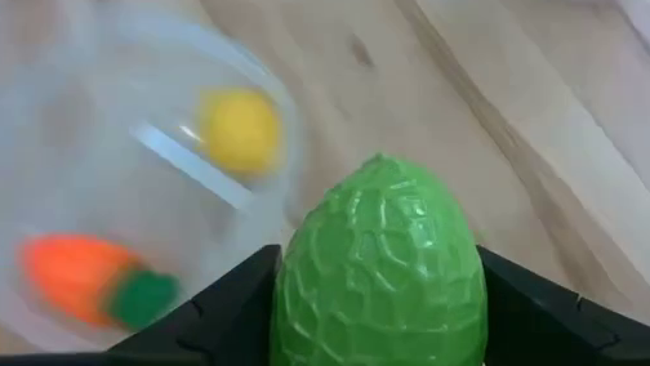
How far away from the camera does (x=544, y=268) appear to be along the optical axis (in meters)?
0.209

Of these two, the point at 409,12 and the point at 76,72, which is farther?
the point at 76,72

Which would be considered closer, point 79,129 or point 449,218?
point 449,218

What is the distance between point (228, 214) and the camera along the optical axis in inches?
9.56

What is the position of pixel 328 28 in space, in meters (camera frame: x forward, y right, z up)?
(0.276, 0.003, 0.101)

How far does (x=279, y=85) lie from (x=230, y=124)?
6.6cm

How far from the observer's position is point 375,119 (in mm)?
250

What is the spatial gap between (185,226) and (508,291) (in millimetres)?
202

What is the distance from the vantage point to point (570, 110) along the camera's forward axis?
9.13 inches

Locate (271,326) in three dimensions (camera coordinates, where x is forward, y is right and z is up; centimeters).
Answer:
(8.7, -1.1, -3.0)

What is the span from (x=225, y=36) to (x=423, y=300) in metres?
0.259

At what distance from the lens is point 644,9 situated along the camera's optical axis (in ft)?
0.799

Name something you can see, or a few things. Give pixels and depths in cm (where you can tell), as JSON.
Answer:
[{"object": "pale wooden worktop", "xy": [551, 129], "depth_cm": 23.1}, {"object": "orange carrot", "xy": [74, 277], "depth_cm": 20.3}, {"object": "yellow lemon", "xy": [241, 132], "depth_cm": 21.2}, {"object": "round clear tupperware", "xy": [9, 193]}, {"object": "green egg-shaped fruit", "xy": [381, 308], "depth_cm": 7.4}]

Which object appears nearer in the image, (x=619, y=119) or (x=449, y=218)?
(x=449, y=218)

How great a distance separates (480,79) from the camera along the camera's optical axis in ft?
0.811

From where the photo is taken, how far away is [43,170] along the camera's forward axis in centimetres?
26.9

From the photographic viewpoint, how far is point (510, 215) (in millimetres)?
220

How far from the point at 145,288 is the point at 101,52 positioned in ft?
0.601
